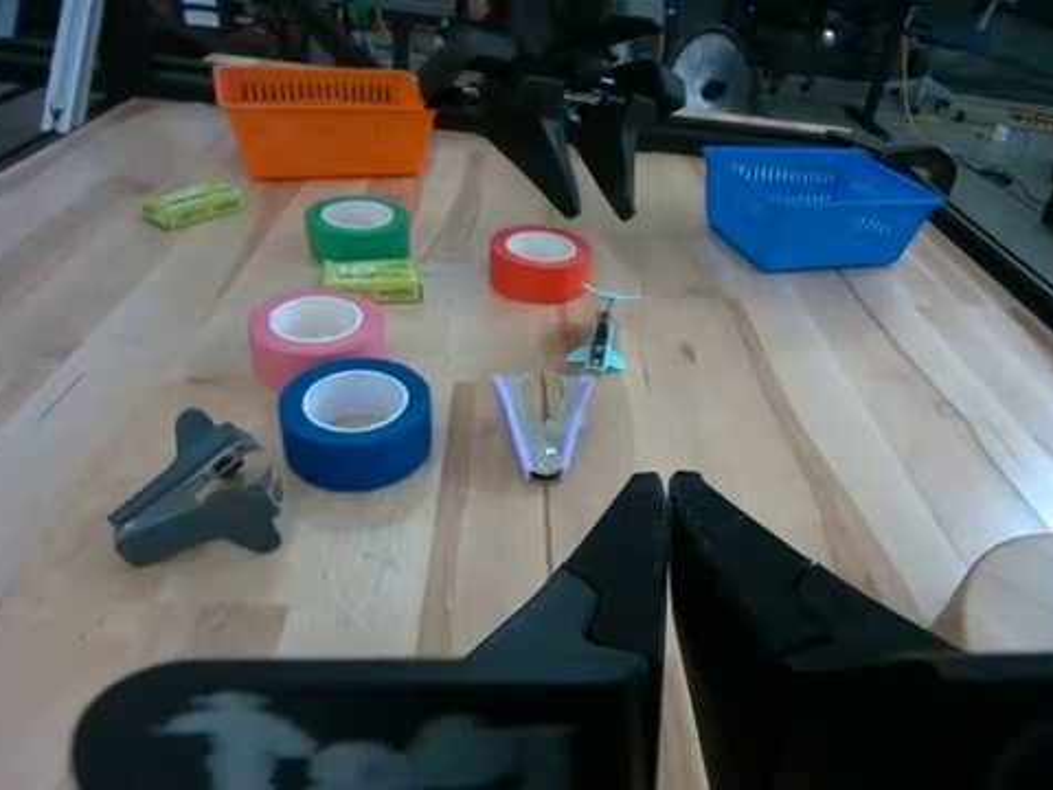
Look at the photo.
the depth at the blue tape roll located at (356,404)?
About 12 in from the camera.
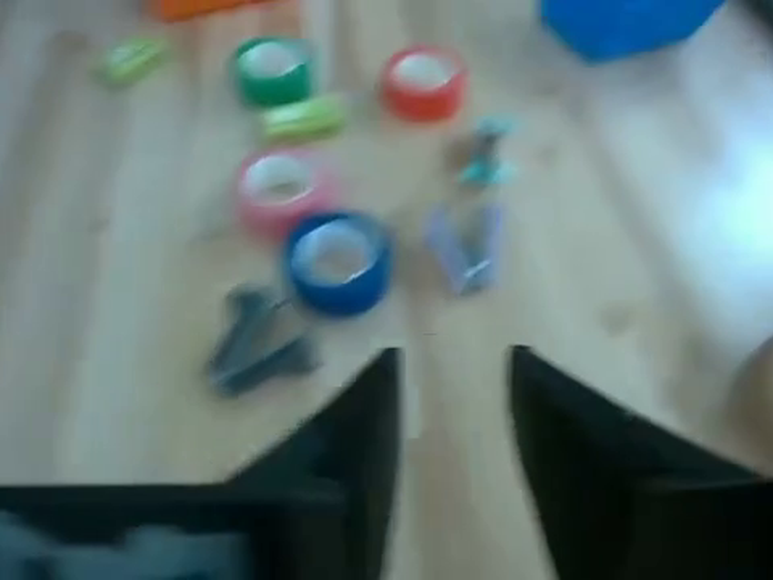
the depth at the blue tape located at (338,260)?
About 12 in from the camera.
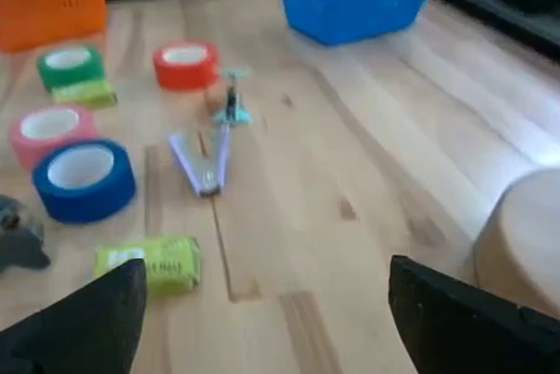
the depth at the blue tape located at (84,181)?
About 10 in from the camera.
